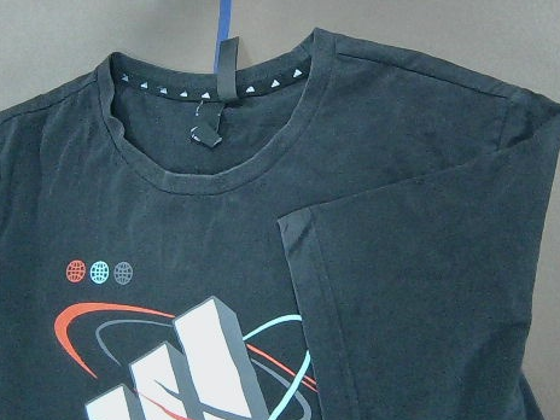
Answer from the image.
Along the viewing direction, how far away is the point at column 57, row 130? In mm, please.

488

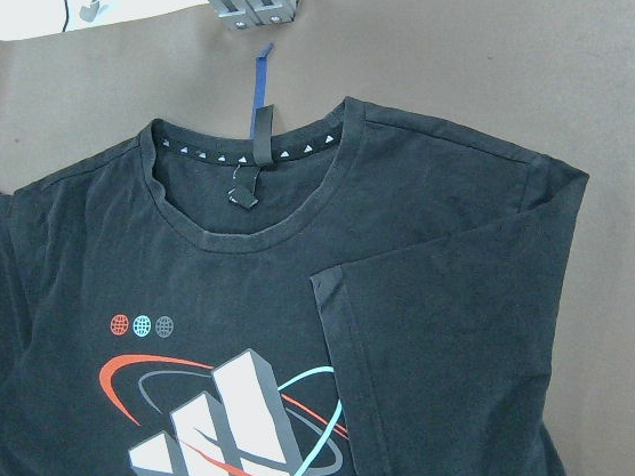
Along the viewing direction, how far away is the point at column 316, row 203? In mm, please.

410

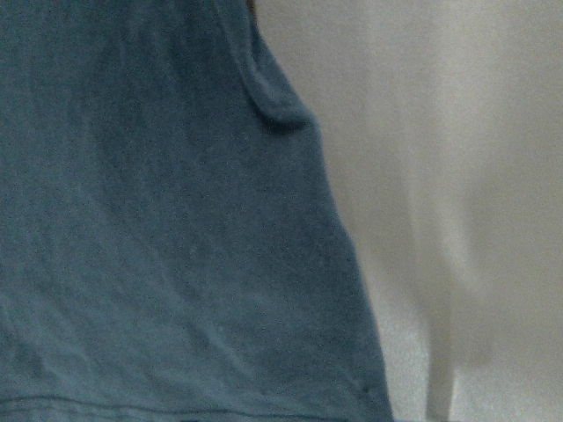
Along the viewing direction, how far away is the point at column 339, row 343? In mm, please.

142

